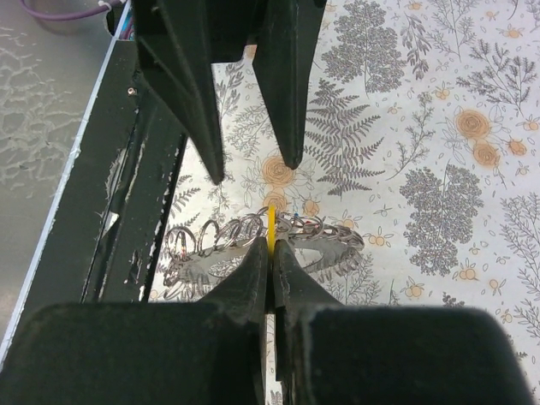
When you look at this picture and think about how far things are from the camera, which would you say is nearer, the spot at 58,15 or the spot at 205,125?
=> the spot at 205,125
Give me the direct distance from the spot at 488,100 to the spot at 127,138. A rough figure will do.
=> 44 centimetres
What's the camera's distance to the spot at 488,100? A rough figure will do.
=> 40 centimetres
